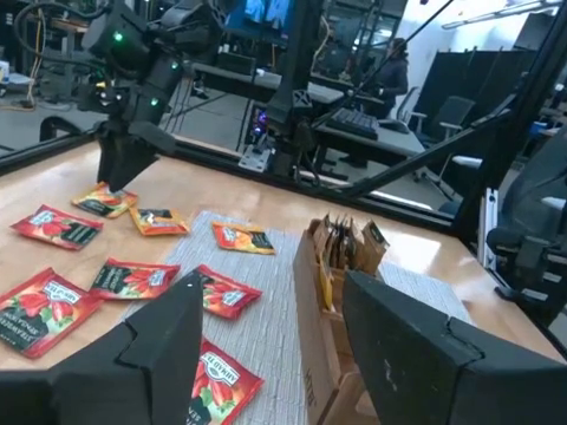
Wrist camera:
If you counted objects on each side of the photo's vertical midline, which side's count, right or left, would leave out the red tea sachet at x=38, y=312? right
If the gripper closed right now aiming at the red tea sachet at x=38, y=312, on which side of the gripper, from the camera's view, would the red tea sachet at x=38, y=312 be left behind, left or right? left
